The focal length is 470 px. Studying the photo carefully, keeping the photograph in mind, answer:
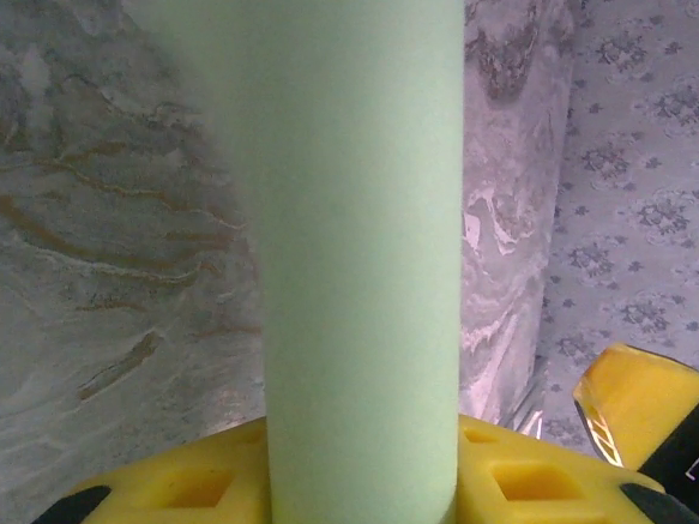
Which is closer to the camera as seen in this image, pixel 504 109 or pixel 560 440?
pixel 504 109

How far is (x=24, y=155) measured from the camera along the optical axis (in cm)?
9.8

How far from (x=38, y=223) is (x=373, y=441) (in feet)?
0.30

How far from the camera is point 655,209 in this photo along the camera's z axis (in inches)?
19.53

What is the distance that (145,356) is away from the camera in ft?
0.42

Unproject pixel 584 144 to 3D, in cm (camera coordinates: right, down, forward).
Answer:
(26.5, -13.3, 52.4)

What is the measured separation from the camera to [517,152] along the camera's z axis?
1.175 ft

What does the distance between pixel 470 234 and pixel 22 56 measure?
260mm

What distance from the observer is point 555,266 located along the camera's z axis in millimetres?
571

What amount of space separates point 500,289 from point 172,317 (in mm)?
303

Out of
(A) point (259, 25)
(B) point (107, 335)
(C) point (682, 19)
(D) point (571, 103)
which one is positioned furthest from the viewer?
(D) point (571, 103)

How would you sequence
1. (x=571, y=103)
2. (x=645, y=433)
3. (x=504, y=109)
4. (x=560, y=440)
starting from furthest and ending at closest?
(x=560, y=440) → (x=571, y=103) → (x=504, y=109) → (x=645, y=433)

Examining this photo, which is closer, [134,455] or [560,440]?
[134,455]

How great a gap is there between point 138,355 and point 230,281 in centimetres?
3.5

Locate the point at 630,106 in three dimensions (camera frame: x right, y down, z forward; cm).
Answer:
(29.7, -16.5, 49.0)

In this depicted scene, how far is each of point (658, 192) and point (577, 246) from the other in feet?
0.33

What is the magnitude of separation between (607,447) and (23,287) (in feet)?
0.75

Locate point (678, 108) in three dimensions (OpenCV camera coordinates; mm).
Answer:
(332, -155, 466)

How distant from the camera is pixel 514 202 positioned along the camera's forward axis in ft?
1.23

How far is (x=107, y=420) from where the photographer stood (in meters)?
0.12

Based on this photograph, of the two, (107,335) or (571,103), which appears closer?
(107,335)

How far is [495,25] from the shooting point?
0.940 ft

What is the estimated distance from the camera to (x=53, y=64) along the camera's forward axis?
99 mm
